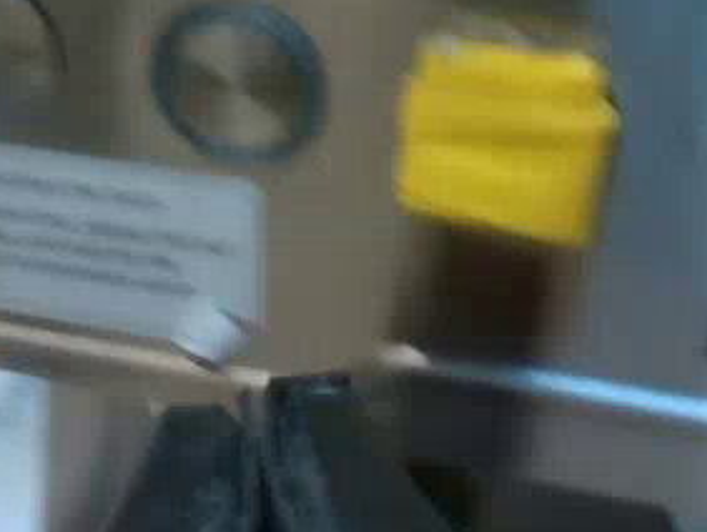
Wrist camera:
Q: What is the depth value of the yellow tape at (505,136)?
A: 0.155m
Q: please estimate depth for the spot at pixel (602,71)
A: 0.153m
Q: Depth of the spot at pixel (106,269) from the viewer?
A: 0.184m
